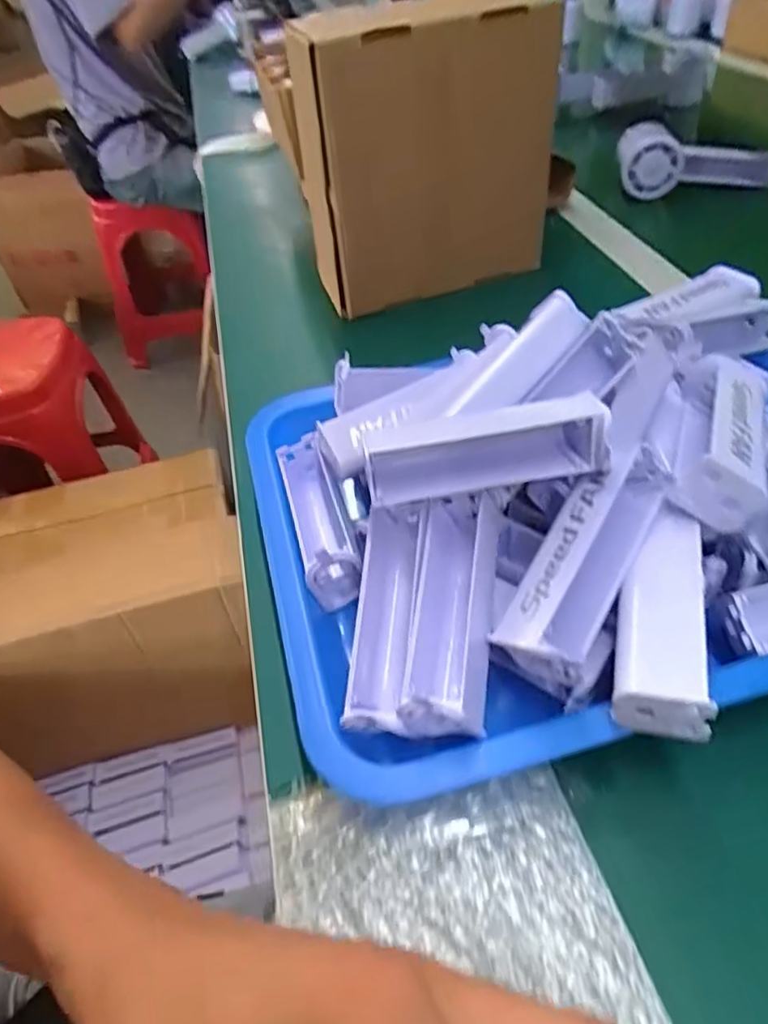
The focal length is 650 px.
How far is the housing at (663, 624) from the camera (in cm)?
25.7
